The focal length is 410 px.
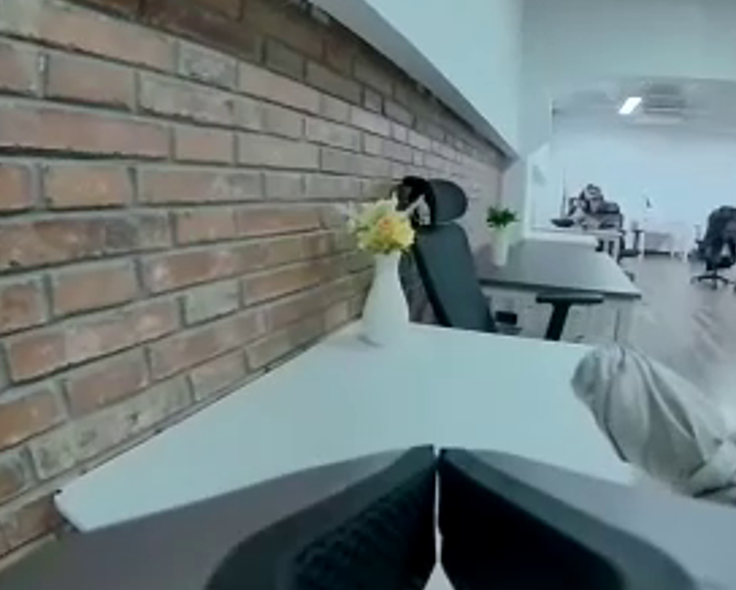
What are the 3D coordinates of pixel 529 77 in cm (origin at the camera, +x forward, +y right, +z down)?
(282.9, 126.9, -175.6)

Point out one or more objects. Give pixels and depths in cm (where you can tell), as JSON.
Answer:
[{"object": "table", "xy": [382, 399], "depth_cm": 66.2}, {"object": "umbrella", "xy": [656, 415]}]

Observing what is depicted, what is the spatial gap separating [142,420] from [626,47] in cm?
364.5

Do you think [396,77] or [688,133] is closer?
[396,77]

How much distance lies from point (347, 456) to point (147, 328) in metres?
0.308

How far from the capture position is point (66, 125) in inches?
15.00

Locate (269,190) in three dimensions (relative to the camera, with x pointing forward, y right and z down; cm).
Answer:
(70.4, -17.7, -18.1)

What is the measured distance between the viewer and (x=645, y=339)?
2862 mm

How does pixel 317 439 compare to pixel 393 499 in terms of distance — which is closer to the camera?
pixel 393 499

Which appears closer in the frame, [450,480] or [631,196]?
[450,480]

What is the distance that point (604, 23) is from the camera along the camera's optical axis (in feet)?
8.045

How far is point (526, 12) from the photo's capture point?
2.690 m

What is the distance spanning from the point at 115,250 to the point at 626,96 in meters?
5.709

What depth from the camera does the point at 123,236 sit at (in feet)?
1.552

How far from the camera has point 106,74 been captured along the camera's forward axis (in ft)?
1.330

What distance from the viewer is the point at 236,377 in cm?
68.8

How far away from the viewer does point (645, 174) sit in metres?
4.353

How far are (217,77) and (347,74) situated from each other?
1.310 ft
